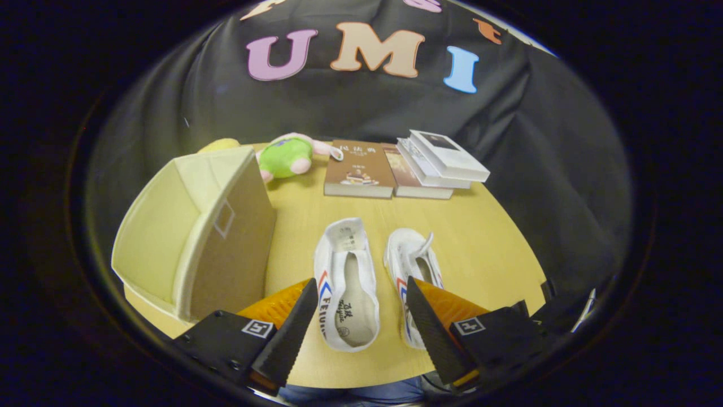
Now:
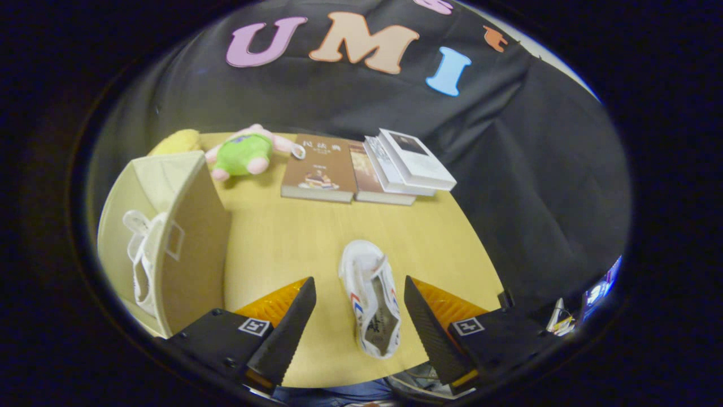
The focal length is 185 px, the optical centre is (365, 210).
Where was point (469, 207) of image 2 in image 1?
[505, 200]
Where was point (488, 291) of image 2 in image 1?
[531, 281]
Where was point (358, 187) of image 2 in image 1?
[397, 182]
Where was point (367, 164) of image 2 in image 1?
[402, 162]
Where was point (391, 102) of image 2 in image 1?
[416, 104]
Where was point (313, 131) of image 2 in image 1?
[348, 138]
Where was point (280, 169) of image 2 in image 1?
[321, 172]
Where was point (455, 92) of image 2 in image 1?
[473, 90]
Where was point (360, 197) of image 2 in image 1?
[400, 192]
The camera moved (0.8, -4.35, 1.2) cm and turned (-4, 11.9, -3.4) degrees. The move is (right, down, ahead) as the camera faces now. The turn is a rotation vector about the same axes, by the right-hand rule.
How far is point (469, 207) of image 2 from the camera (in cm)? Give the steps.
In image 1: (505, 200)
Lens distortion: too large to triangulate
Estimated depth ≈ 90.5 cm
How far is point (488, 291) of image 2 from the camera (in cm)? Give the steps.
In image 1: (531, 281)
Lens distortion: too large to triangulate
Estimated depth ≈ 36.6 cm
